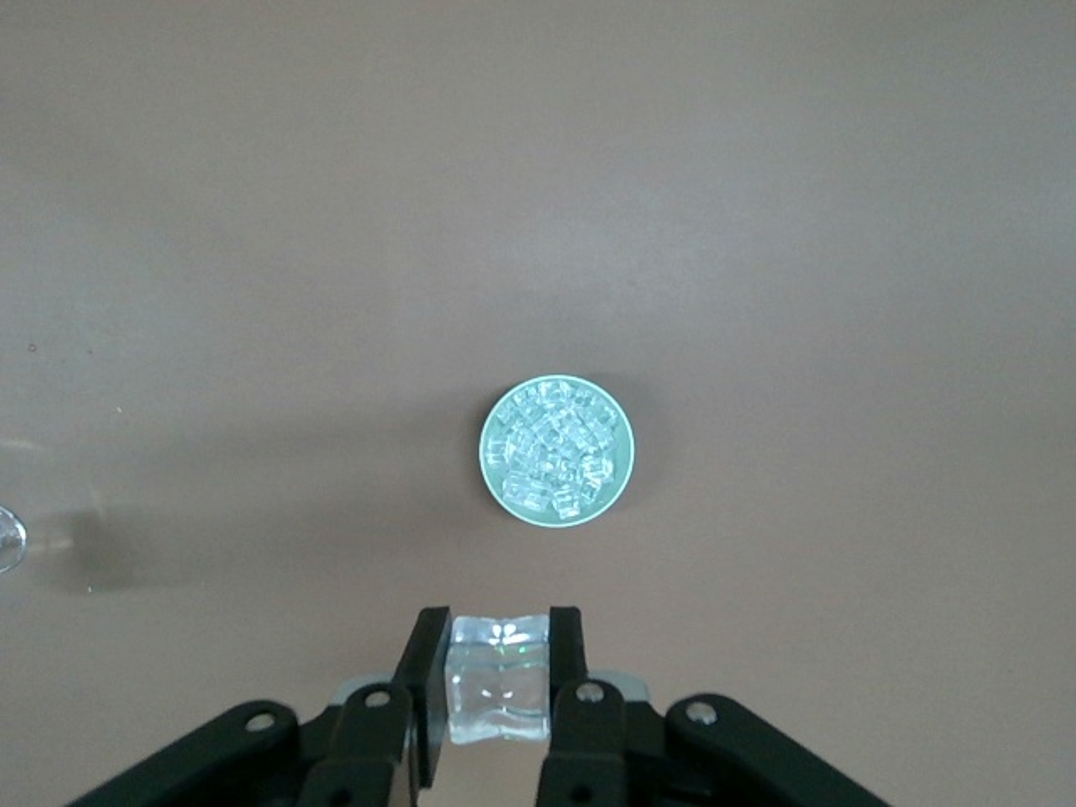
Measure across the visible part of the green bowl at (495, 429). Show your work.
True span ≈ 13.6 cm
Edge pixels: (479, 451), (632, 451)
Span in the image = 632 − 479 = 153 px
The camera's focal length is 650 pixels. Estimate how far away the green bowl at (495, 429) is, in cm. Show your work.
Depth = focal length × true span / span in the image = 650 × 13.6 / 153 = 57.8 cm
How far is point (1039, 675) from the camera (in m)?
0.66
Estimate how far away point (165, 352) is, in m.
0.60
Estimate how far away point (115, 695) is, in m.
0.64
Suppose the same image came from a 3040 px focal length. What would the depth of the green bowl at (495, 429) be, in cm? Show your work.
Depth = focal length × true span / span in the image = 3040 × 13.6 / 153 = 270.2 cm
